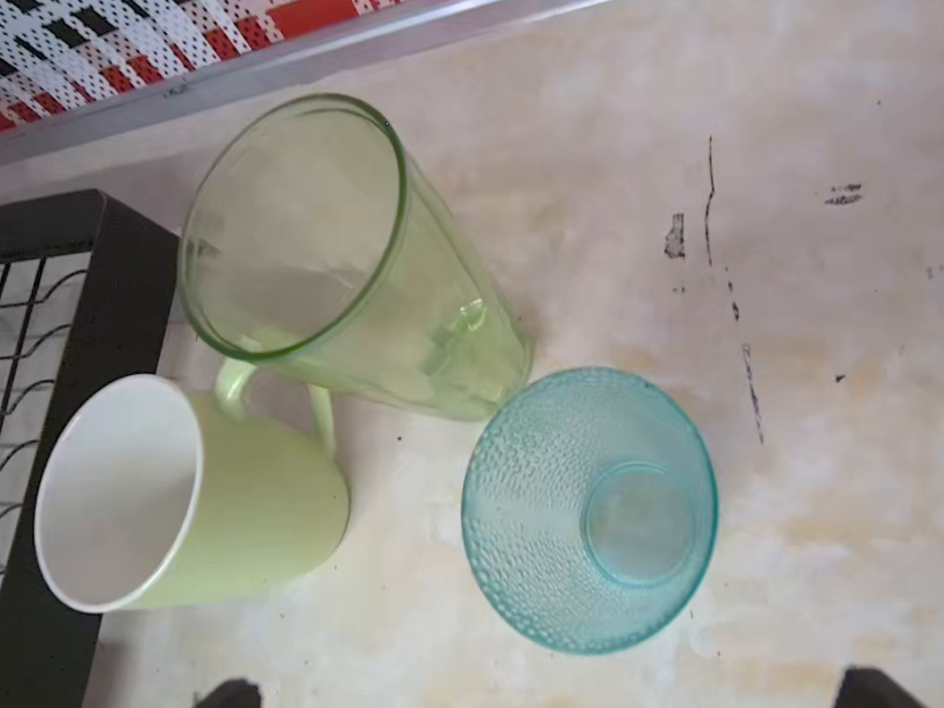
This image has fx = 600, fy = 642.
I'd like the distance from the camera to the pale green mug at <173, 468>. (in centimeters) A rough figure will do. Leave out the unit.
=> 27
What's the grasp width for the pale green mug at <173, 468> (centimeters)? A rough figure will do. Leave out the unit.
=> 8
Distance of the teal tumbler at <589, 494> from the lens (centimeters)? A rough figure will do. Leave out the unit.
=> 28
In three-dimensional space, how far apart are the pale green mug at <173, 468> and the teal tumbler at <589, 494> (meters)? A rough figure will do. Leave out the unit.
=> 0.19
